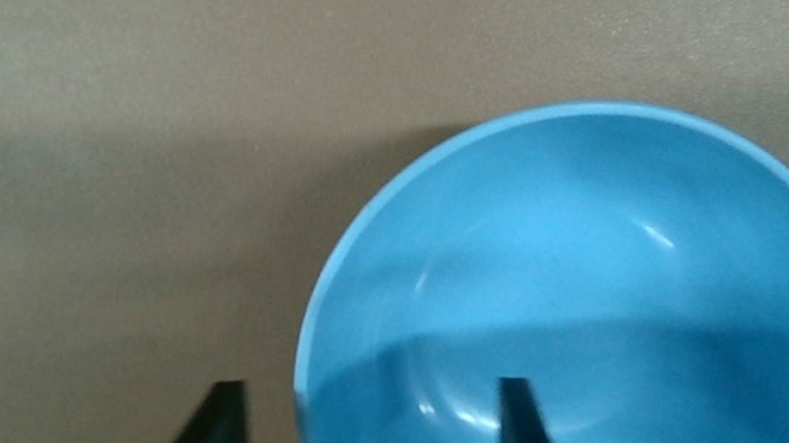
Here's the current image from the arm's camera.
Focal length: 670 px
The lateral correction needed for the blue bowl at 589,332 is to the right.
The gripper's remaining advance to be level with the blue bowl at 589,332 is 34 mm.
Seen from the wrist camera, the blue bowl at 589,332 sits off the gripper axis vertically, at 8 mm up.
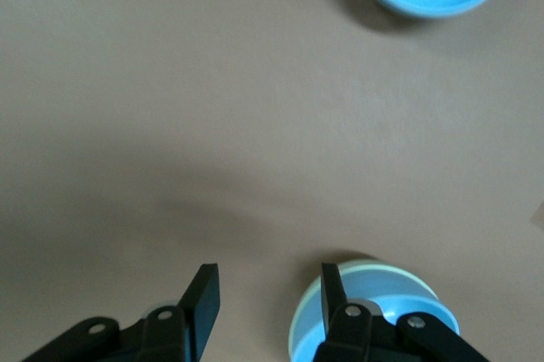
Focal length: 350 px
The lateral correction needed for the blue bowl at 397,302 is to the right.
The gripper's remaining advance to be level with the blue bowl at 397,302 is 79 mm.
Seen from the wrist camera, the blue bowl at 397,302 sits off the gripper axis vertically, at 54 mm down.
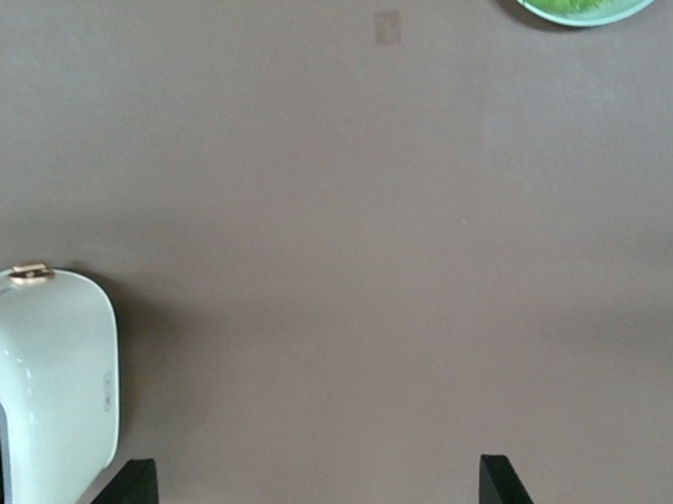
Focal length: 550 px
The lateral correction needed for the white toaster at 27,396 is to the left.
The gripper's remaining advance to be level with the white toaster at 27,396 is 261 mm.
